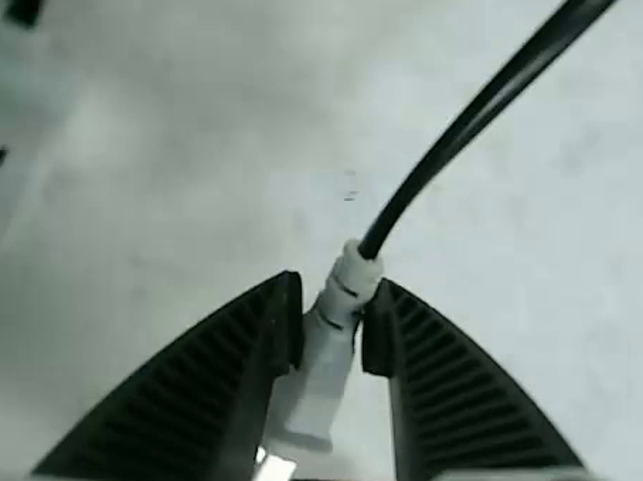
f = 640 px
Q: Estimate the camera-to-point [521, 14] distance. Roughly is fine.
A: It's 13 cm away.
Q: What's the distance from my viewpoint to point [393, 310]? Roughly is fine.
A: Depth: 12 cm.
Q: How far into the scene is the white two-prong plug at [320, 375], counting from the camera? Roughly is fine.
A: Depth: 14 cm.
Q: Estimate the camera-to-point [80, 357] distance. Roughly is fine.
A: I'd say 23 cm.
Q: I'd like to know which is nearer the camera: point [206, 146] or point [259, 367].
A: I'd say point [259, 367].
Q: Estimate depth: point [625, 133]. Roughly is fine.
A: It's roughly 15 cm from the lens.
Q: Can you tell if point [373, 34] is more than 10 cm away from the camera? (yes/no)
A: Yes
